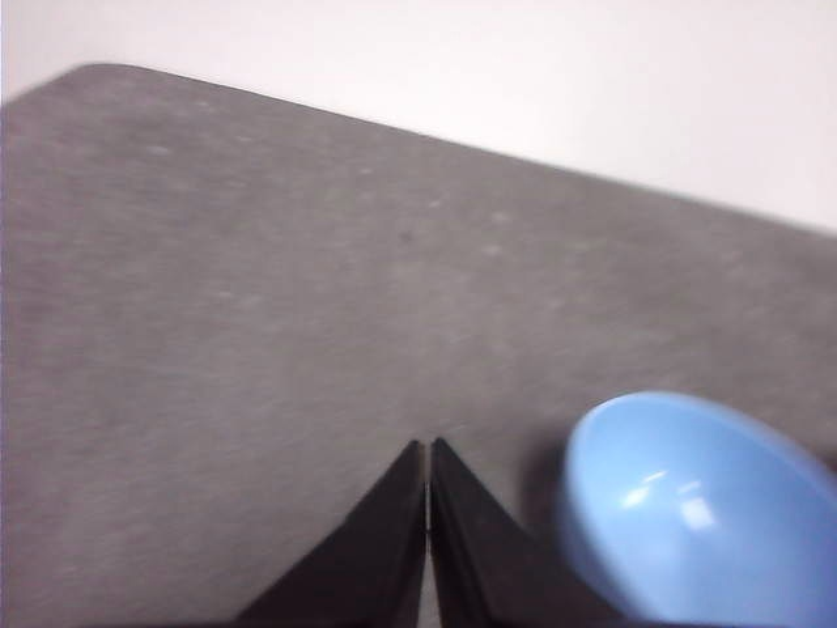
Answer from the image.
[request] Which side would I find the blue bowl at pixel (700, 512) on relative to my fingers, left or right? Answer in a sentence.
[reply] The blue bowl at pixel (700, 512) lies to the gripper's right.
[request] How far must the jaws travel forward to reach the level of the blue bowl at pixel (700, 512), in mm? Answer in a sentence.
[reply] The remaining forward travel before the fingers are even with the blue bowl at pixel (700, 512) is 134 mm.
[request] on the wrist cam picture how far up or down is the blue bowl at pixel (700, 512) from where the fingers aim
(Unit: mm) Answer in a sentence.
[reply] The vertical component of the blue bowl at pixel (700, 512)'s offset from the gripper axis, in the wrist image, is 121 mm down.
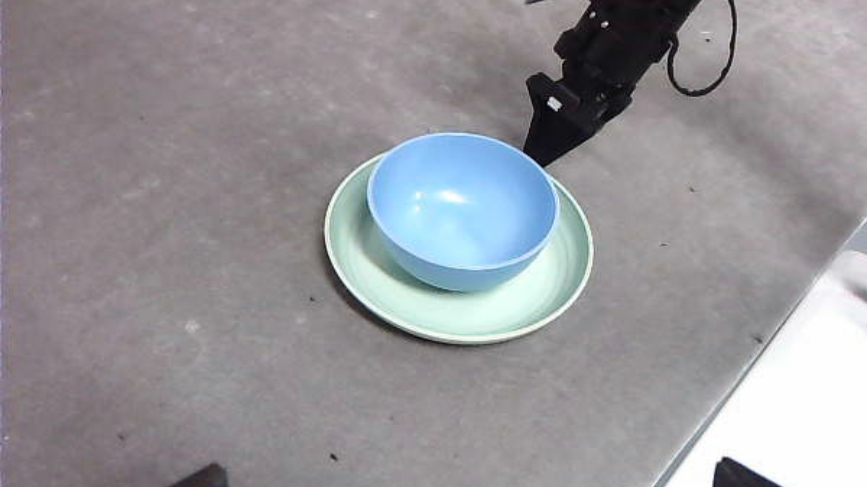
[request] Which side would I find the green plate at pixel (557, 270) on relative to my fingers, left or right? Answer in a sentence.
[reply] The green plate at pixel (557, 270) lies to the gripper's right.
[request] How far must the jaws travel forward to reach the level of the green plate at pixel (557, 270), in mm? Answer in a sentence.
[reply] The remaining forward travel before the fingers are even with the green plate at pixel (557, 270) is 377 mm.
